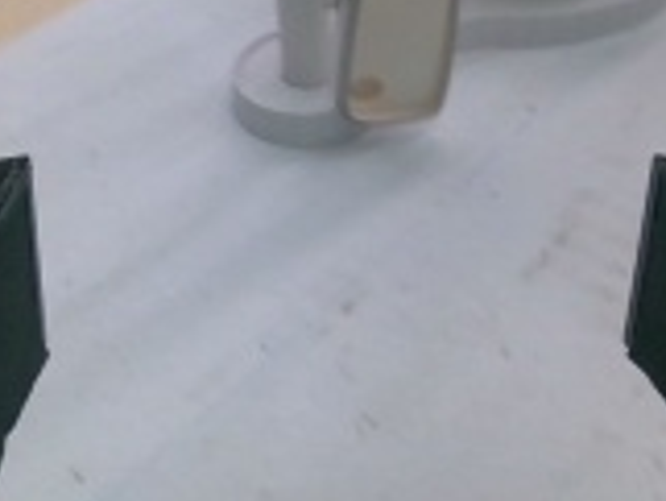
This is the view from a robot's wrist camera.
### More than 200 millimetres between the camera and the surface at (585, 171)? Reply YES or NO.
YES

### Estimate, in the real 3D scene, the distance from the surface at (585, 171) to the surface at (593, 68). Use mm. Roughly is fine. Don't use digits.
Fifty-nine millimetres

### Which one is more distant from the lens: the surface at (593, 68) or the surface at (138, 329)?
The surface at (593, 68)

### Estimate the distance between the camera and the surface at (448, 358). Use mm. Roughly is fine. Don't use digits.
Two hundred sixty-seven millimetres

